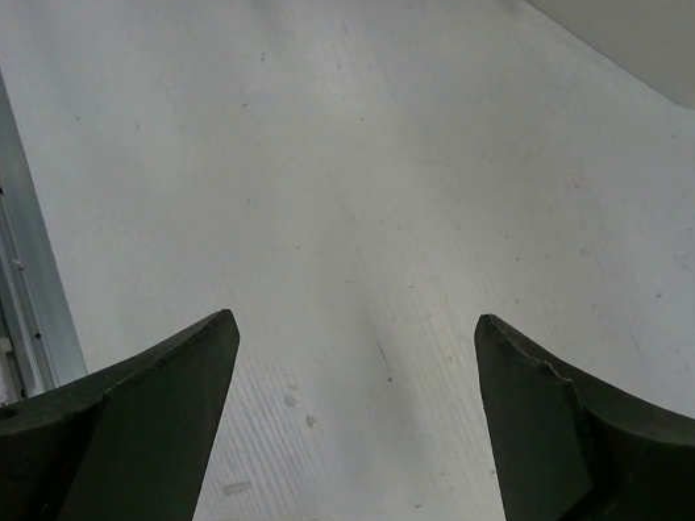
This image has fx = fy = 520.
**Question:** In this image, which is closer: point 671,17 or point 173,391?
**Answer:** Point 173,391

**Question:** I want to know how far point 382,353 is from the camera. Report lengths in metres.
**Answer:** 0.282 m

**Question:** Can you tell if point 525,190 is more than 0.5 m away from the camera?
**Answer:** No

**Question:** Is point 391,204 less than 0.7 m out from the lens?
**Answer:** Yes

